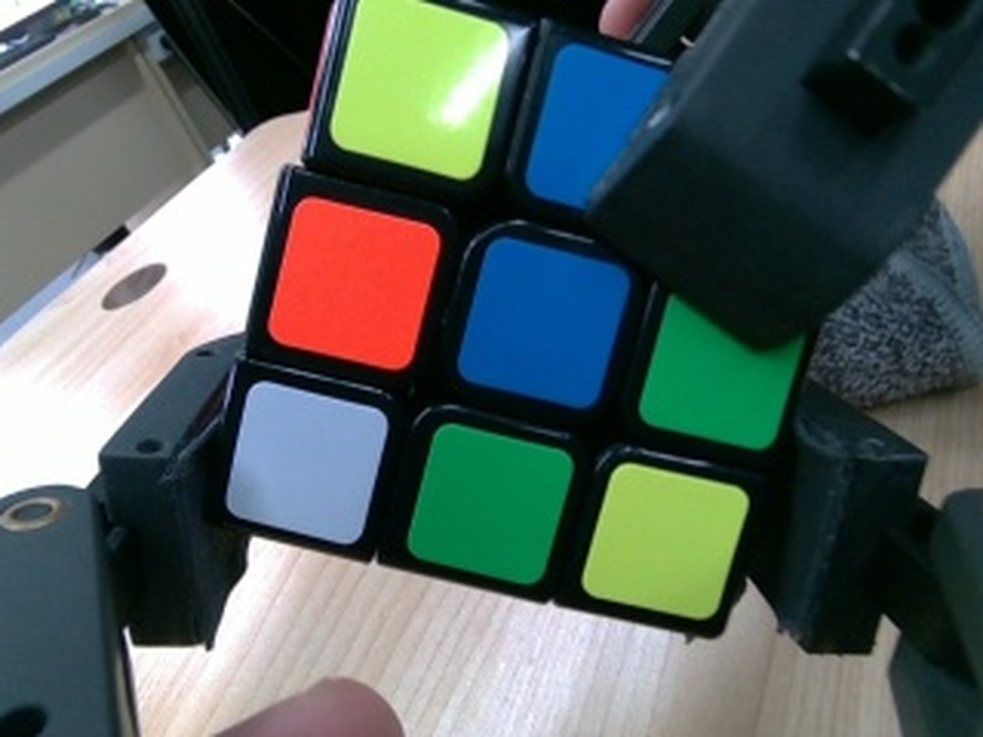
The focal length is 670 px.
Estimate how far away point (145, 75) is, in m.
1.623
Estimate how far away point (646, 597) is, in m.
0.080
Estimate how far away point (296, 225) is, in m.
0.078
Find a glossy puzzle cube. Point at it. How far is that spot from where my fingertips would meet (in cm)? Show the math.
Where the fingertips would meet: at (465, 406), depth ≈ 11.2 cm
Glossy puzzle cube: at (502, 422), depth ≈ 7.9 cm
Forward = object depth - fingertip depth = 7.9 - 11.2 = -3.3 cm
Right of the fingertips ≈ 0.1 cm
Down from the fingertips ≈ 0.0 cm
Straight-line distance = √(forward² + right² + down²) = √((-3.3)² + 0.1² + 0.0²) = 3.3 cm
